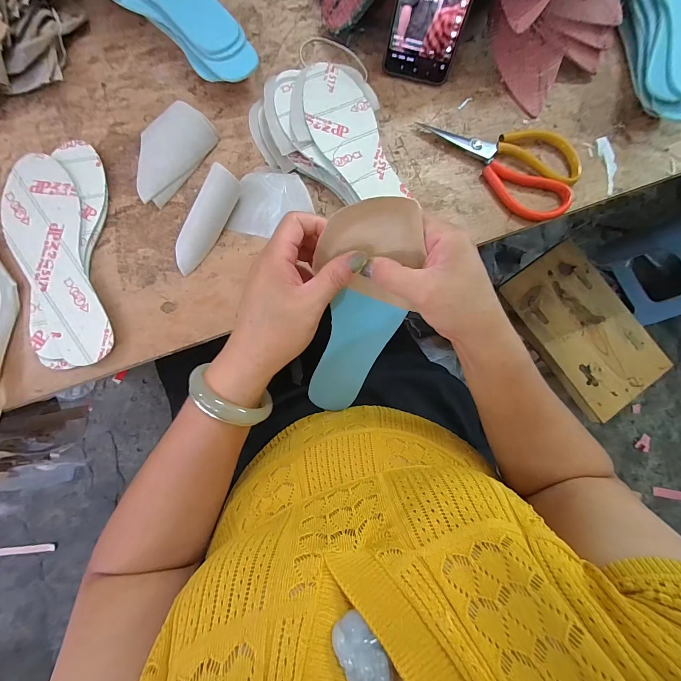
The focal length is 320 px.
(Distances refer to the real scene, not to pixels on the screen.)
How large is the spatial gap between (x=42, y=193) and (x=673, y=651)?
1.845ft

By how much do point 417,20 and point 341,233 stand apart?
0.284 metres

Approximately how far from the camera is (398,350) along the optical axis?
461mm

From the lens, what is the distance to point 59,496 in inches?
38.32

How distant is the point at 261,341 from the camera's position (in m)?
0.228

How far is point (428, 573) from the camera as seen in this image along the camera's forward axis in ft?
0.579

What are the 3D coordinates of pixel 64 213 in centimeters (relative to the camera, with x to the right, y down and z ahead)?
(-28.3, -13.1, 32.7)

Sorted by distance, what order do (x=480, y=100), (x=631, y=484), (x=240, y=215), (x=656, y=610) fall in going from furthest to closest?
(x=631, y=484)
(x=480, y=100)
(x=240, y=215)
(x=656, y=610)

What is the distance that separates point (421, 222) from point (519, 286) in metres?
0.485

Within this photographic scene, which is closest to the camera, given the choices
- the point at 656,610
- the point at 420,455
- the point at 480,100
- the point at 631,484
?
the point at 656,610

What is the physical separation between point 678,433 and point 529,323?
0.942 metres

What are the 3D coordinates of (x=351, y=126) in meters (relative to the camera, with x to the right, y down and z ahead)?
(0.012, -0.229, 0.341)

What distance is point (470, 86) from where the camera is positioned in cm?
38.5

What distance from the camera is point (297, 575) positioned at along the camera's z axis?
0.189 meters

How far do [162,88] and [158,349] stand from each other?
0.300 m

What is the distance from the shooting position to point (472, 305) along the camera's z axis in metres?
0.227

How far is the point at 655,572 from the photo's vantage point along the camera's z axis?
0.578 ft

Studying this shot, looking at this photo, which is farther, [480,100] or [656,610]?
[480,100]

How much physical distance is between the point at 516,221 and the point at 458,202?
0.070 m

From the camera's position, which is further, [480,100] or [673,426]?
[673,426]

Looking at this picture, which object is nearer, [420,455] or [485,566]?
[485,566]

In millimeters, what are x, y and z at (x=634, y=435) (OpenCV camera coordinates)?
(978, 316, 1060)

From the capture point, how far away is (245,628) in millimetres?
169
